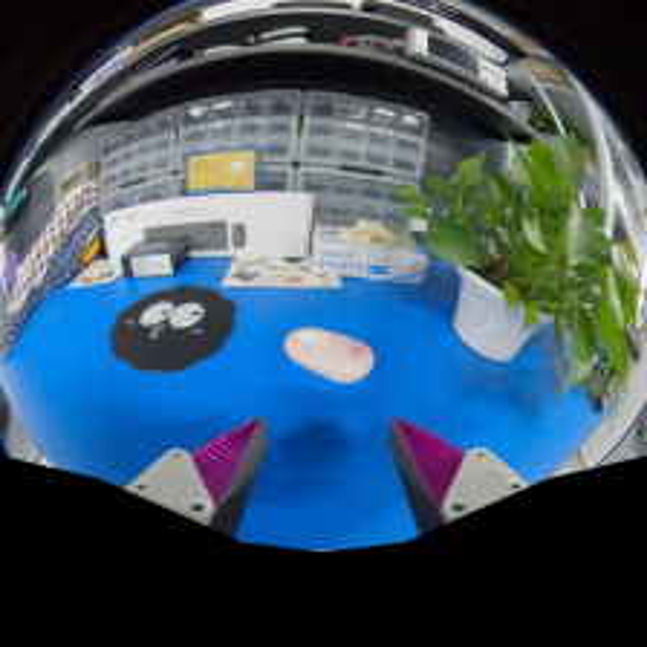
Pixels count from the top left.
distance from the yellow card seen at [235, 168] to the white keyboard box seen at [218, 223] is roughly 12.2 cm
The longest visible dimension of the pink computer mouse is 9.3 cm.
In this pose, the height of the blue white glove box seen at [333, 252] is 7.1 cm.
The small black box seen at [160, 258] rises 5.3 cm from the work surface.
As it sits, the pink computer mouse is 2.9 cm tall.
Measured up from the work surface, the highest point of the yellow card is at 22.3 cm.
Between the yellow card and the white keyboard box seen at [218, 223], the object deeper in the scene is the white keyboard box.
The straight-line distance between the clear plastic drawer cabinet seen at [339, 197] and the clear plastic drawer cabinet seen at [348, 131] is 16.2 cm.
